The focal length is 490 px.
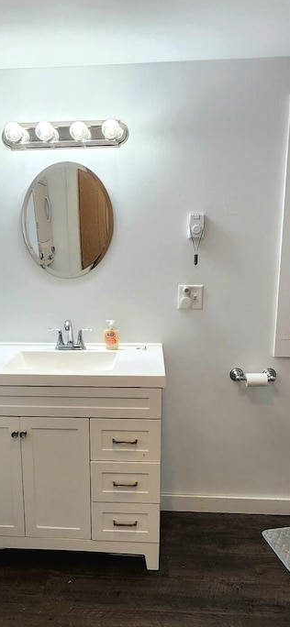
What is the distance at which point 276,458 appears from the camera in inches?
106

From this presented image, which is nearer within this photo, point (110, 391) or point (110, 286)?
point (110, 391)

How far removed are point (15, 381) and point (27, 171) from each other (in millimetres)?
1094

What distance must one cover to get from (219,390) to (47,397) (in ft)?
3.24

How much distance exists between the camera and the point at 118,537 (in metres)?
2.16

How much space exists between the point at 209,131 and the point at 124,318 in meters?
1.00

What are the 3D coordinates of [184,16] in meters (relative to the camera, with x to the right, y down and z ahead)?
(0.14, -1.10, 1.96)

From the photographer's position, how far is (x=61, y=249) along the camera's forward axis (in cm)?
254

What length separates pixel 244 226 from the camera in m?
2.55

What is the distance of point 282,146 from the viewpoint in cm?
250

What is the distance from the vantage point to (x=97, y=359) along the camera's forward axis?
2.49m

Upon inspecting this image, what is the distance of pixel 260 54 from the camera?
242 cm

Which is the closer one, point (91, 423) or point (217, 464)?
point (91, 423)

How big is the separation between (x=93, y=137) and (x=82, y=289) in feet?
2.41

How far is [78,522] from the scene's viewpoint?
2155mm

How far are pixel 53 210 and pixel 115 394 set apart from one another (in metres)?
1.03

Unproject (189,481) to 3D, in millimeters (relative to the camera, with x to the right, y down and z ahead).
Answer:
(242, 945, 2704)

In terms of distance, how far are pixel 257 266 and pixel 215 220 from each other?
1.03 ft

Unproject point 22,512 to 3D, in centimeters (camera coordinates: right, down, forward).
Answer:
(-56, 92, 215)

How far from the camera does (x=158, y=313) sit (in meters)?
2.60

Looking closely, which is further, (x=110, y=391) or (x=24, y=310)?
(x=24, y=310)
